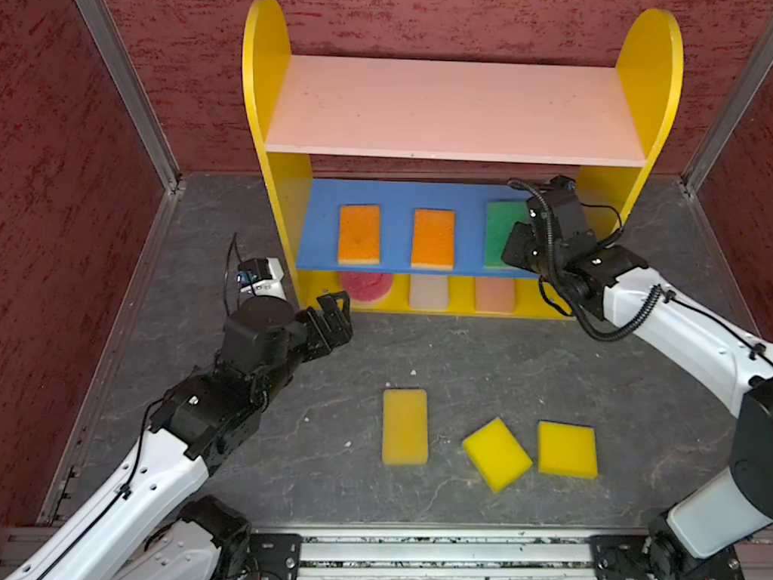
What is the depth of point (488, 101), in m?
0.767
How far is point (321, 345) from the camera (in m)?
0.679
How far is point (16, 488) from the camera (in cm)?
78.4
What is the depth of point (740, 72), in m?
1.057
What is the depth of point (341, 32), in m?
0.992
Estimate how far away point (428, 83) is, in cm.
79.6
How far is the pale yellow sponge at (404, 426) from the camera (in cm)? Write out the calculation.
Edge pixels: (404, 388), (404, 465)
Physical size ≈ 11.7 cm
Size in pixels = 465 - 388 = 77 px
Focal length ≈ 550 px
Distance = focal length · physical size / size in pixels = 550 · 11.7 / 77 = 83.6 cm
